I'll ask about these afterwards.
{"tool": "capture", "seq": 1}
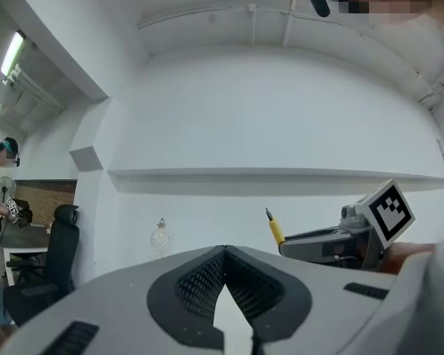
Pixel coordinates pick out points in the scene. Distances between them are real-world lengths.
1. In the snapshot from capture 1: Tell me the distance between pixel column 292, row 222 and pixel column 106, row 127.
61.7 in
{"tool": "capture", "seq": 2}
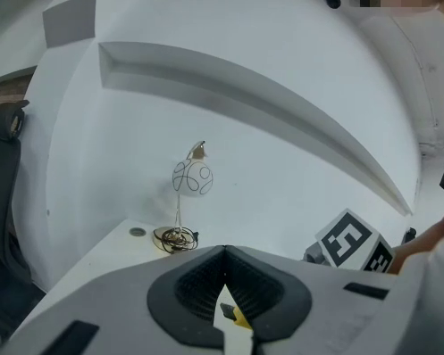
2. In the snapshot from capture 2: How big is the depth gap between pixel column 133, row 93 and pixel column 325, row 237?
14.0 in
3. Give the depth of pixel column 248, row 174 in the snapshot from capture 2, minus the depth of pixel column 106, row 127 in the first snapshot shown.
-8.7 in
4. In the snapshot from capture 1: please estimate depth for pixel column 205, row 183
37.2 in
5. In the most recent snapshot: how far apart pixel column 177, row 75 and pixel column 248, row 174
22.7 in
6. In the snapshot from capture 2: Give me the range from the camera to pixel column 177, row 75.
20.5 in
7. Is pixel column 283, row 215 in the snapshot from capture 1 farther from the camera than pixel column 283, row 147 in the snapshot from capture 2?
yes
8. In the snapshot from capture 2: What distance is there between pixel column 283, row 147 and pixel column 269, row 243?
21.5 in
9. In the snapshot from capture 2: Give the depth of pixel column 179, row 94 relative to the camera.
21.1 in
